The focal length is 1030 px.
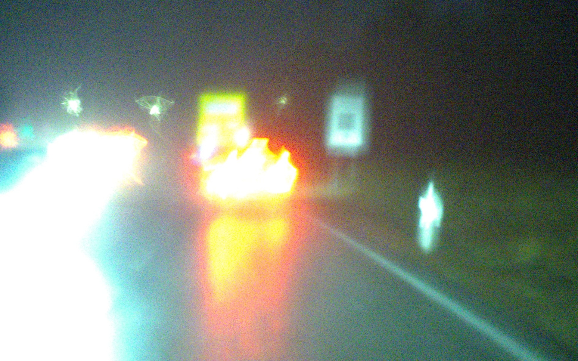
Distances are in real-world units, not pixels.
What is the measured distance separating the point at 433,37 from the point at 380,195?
582 cm

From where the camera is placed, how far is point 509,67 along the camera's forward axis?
27386 millimetres

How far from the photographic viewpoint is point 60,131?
2702 inches

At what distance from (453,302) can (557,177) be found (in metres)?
15.4

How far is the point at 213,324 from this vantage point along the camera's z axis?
366 inches

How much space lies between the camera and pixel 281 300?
1120cm

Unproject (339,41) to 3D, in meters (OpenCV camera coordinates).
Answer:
(1.82, -4.69, 35.86)

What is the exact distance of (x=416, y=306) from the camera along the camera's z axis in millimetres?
10699

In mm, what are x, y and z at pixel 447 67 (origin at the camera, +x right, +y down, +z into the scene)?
(5628, -3816, 36130)

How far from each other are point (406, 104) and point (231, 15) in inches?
1805

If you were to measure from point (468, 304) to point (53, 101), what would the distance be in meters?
61.4

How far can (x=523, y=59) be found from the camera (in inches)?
1031

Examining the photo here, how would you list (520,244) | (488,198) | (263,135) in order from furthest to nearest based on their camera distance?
(263,135) > (488,198) > (520,244)

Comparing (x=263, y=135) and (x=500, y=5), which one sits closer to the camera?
(x=500, y=5)

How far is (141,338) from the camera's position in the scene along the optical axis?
870 cm

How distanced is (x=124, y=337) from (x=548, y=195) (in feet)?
54.6

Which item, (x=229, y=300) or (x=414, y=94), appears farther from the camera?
(x=414, y=94)

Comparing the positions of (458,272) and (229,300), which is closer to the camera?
(229,300)

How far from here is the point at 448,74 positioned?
35.8 metres

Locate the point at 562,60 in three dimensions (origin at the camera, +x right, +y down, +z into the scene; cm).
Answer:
(630, -264, 2356)

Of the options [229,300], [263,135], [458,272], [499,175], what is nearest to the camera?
[229,300]

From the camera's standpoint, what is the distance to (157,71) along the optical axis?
262ft

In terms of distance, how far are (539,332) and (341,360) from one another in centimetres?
220
